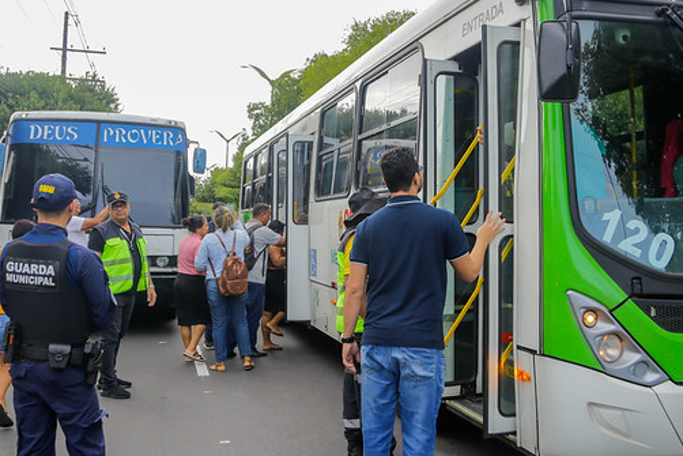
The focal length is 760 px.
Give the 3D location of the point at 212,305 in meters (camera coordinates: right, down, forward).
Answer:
(-1.42, 0.86, 8.44)

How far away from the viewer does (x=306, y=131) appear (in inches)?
378

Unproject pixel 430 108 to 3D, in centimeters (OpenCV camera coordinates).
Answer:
(58, -78, 490)

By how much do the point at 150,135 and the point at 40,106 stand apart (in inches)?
1103

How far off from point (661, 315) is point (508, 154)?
1235mm

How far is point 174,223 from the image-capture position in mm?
10924

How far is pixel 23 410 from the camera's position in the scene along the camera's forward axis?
3.74 metres

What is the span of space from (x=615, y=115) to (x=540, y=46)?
641 millimetres

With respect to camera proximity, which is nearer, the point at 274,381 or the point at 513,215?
the point at 513,215

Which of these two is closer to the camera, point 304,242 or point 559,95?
point 559,95

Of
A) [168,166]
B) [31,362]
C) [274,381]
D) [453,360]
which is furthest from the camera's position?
[168,166]

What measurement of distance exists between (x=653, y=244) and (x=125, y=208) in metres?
5.00

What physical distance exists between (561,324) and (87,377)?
2373mm

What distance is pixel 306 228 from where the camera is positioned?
9.28 meters

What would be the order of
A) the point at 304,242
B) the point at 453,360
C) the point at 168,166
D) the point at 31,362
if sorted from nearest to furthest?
the point at 31,362 → the point at 453,360 → the point at 304,242 → the point at 168,166

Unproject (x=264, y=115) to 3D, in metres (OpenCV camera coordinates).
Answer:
(-6.07, -8.96, 60.06)

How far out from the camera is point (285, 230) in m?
9.89

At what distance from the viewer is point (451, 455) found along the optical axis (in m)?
5.29

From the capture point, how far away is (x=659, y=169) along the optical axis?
4.10 meters

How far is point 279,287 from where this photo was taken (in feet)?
32.7

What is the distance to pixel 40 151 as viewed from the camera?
10724 mm

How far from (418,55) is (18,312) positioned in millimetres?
3470

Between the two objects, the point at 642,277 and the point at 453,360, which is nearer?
the point at 642,277
